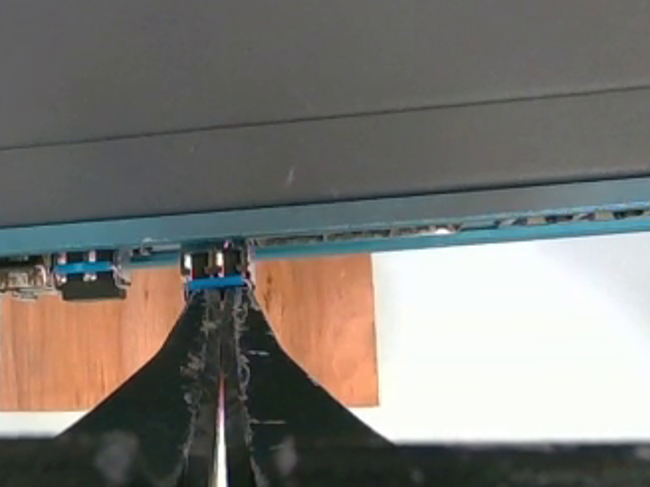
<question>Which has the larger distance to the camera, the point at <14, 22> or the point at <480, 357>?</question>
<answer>point at <480, 357></answer>
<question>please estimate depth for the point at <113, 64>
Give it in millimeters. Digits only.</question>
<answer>149</answer>
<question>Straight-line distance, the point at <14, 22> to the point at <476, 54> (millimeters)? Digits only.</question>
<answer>92</answer>
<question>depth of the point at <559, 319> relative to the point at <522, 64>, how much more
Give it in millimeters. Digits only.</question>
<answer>306</answer>
